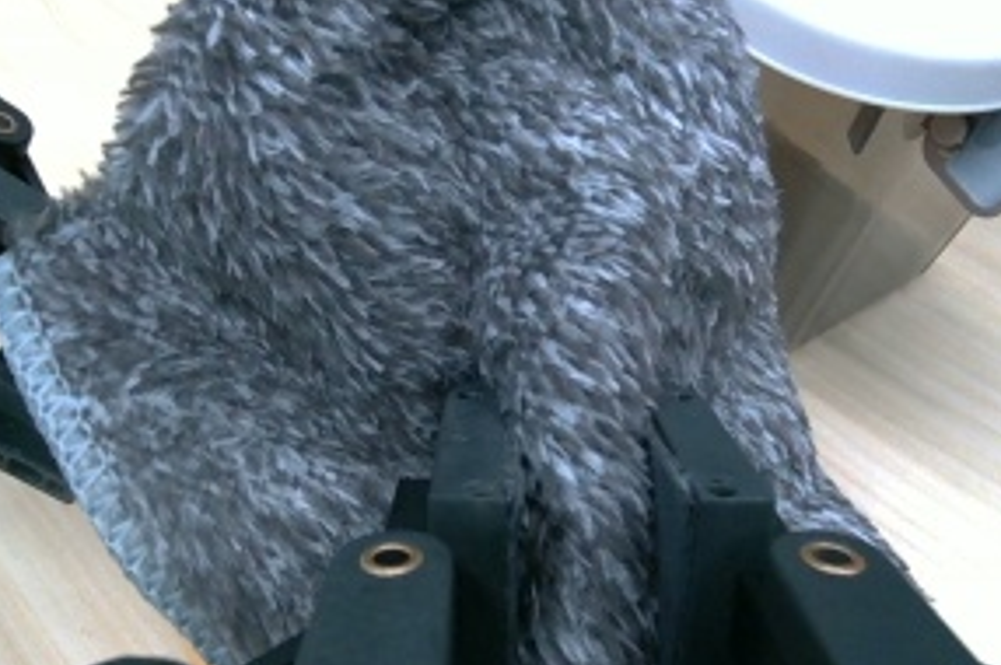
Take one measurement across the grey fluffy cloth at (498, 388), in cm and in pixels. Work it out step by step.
Physical span: about 10.1 cm
Endpoints: (22, 388), (792, 388)
Span in the image = 792 - 22 = 770 px
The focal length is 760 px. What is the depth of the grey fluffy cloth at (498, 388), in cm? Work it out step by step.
Depth = focal length * physical span / span in the image = 760 * 10.1 / 770 = 10.0 cm
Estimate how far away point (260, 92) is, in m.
0.09
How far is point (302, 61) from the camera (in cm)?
9.1
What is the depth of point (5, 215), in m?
0.14
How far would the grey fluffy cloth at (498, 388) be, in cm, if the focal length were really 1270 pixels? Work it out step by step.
Depth = focal length * physical span / span in the image = 1270 * 10.1 / 770 = 16.7 cm
